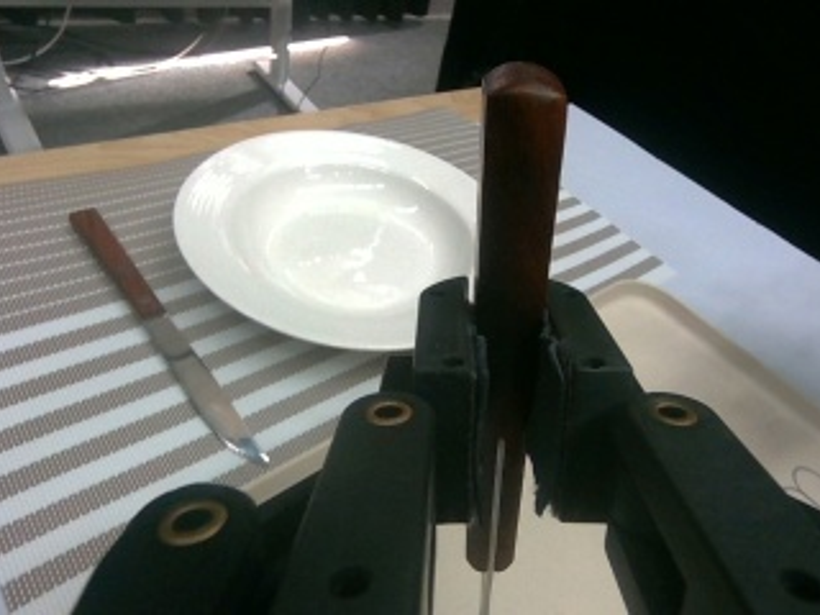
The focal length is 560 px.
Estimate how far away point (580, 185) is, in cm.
52.2
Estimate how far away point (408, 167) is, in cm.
41.6
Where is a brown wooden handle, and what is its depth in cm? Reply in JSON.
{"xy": [524, 88], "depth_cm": 7.2}
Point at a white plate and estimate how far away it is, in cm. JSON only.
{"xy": [326, 216], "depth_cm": 38.8}
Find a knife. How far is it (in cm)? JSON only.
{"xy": [208, 401], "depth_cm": 27.2}
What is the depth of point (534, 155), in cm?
7.6
